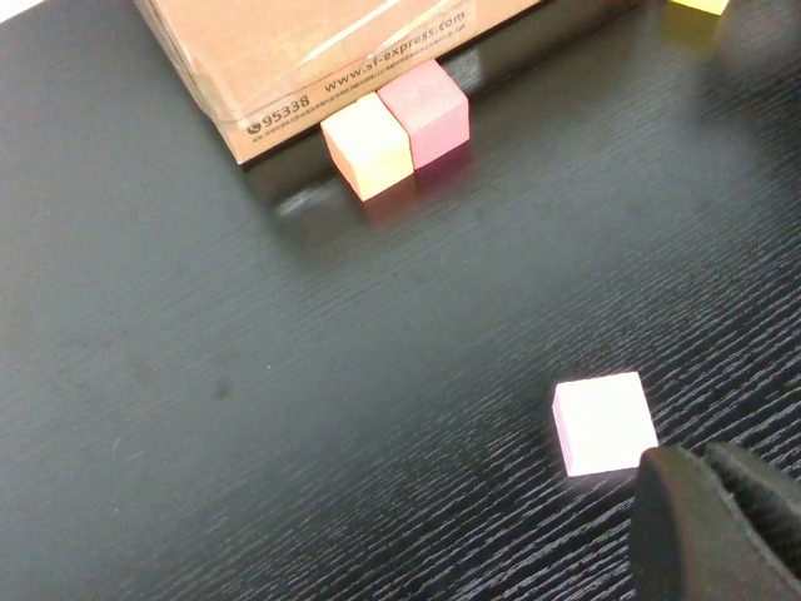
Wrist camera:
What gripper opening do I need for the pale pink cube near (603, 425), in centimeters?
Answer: 4.4 cm
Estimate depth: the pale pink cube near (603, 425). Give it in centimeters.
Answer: 33.6 cm
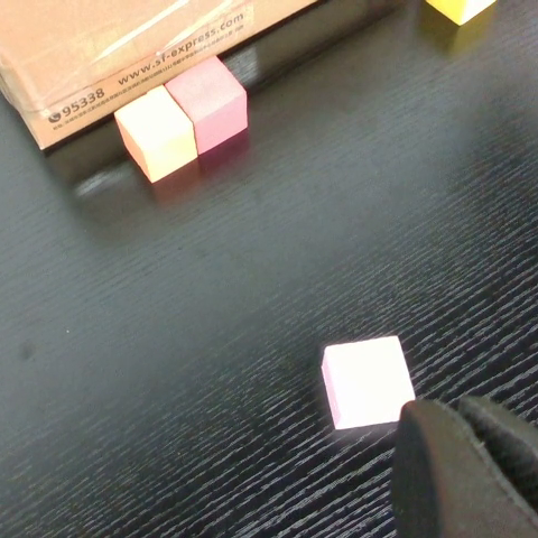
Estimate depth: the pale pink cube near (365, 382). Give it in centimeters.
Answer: 33.6 cm
